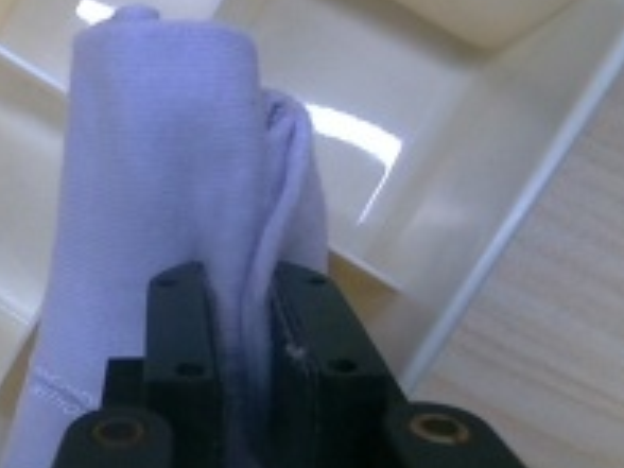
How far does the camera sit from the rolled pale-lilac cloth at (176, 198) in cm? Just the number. 10.1
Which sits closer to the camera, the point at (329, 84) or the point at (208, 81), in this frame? point at (208, 81)
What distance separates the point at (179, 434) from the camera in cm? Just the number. 7.3
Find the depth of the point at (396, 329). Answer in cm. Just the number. 12.7
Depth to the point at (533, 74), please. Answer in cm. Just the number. 13.7
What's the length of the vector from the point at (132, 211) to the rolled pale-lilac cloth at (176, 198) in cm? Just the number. 0.7
